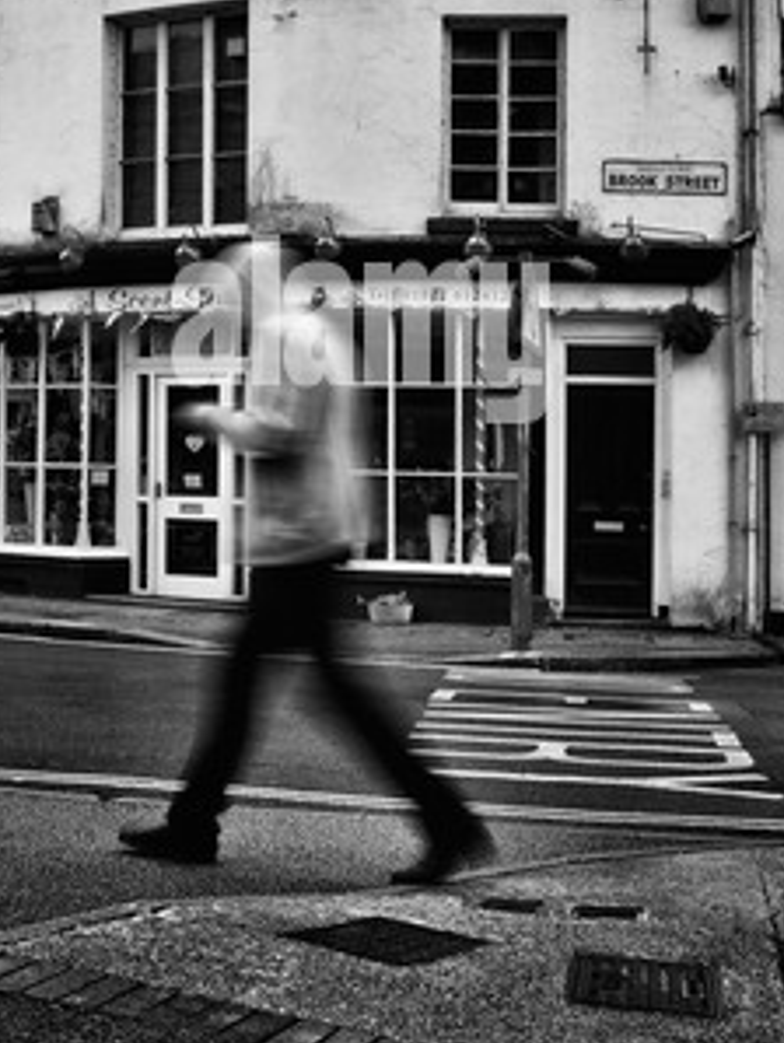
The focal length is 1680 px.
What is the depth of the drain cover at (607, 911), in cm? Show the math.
Endpoints: (571, 912), (644, 913)
Physical size ≈ 23.2 cm
Apparent size = sqrt((644 - 571)^2 + (913 - 912)^2) = 73 px
Distance = focal length * physical size / apparent size = 1680 * 23.2 / 73 = 533.9 cm
